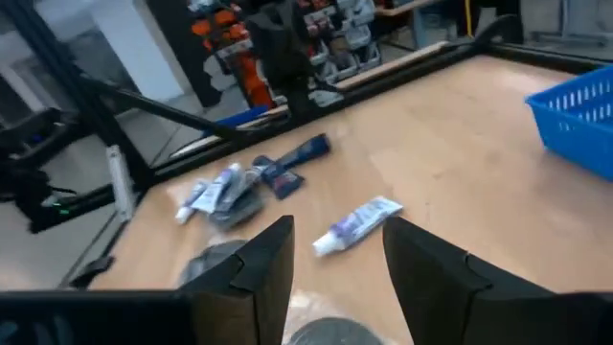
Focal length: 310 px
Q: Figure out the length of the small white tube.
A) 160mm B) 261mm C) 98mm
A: C
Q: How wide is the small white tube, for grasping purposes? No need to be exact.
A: 26mm
